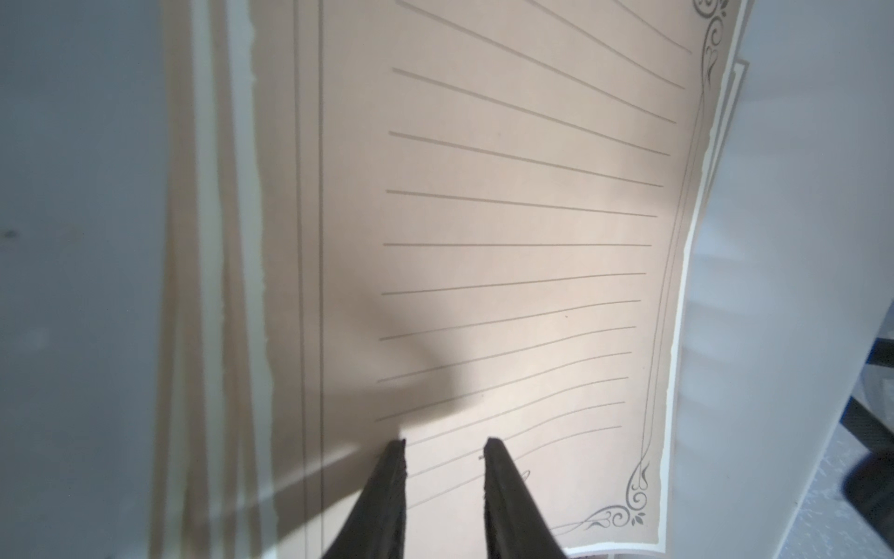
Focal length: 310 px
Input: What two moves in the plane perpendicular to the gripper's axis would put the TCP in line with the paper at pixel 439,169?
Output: left by 0.1 centimeters, up by 7.5 centimeters
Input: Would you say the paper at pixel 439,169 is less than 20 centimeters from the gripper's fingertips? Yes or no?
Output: yes
